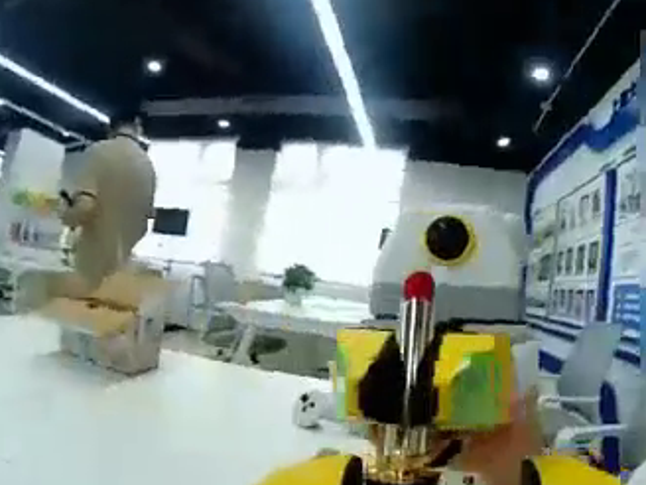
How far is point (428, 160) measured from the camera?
5.248 meters

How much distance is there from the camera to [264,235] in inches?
211.89

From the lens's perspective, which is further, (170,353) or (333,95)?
(333,95)

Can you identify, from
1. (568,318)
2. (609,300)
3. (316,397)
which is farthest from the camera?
(568,318)

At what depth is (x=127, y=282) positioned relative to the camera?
0.946 m

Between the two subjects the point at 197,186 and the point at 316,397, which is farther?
the point at 197,186

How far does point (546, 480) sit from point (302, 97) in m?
4.829

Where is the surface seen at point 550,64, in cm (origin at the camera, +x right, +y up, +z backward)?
(184.8, 158.3, -293.9)

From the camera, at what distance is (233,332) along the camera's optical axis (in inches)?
110.48

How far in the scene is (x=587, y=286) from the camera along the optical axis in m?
2.529

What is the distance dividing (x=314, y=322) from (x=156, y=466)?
74.02 inches

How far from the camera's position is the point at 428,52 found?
326.9cm

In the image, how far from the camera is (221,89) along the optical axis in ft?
14.799

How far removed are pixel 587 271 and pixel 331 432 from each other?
9.085 ft

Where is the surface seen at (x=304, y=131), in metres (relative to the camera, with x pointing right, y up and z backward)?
(-0.291, 1.444, -5.349)

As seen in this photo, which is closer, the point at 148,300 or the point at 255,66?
the point at 148,300

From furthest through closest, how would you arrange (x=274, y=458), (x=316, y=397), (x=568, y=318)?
(x=568, y=318), (x=316, y=397), (x=274, y=458)

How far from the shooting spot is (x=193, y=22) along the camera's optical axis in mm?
3232

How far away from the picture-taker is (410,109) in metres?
4.350

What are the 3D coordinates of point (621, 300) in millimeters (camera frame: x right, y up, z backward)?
(1736, -345, -1972)

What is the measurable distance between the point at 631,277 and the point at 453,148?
3.504 meters

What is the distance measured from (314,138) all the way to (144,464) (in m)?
5.328

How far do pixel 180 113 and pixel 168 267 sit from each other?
2046 millimetres
